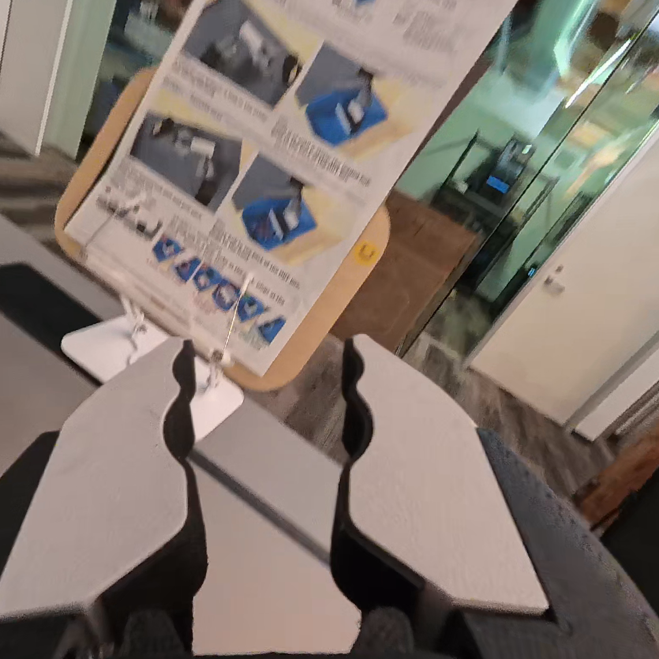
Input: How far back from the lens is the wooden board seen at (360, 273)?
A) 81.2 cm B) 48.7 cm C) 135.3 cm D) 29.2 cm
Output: B
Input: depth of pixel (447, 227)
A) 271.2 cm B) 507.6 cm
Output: A
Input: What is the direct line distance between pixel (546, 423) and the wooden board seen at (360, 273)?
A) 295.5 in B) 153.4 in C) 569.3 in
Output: B
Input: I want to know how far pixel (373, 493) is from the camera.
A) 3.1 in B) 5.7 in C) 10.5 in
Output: A
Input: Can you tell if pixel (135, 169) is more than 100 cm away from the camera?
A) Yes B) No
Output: B
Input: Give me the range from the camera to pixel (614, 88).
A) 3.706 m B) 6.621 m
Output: A
